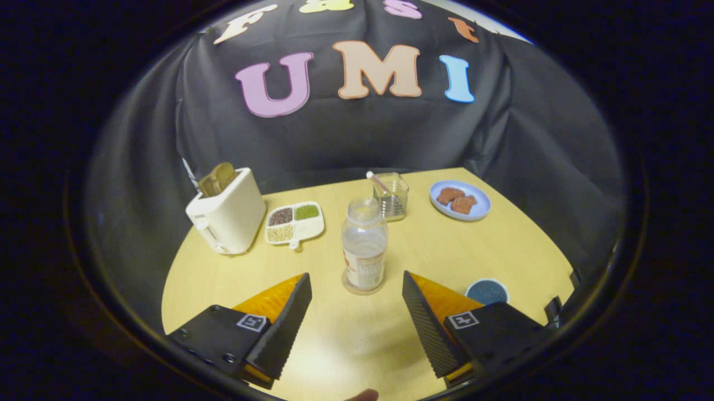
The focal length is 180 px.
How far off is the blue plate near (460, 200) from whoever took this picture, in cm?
48.2

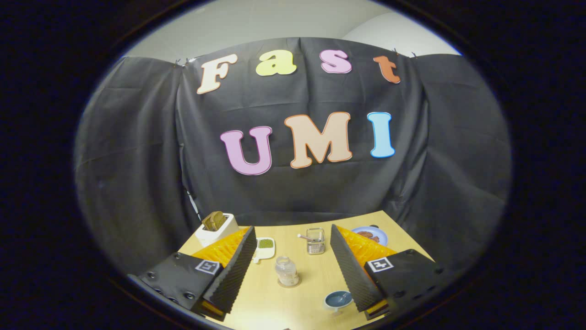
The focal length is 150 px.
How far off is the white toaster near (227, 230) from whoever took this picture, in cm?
52.2

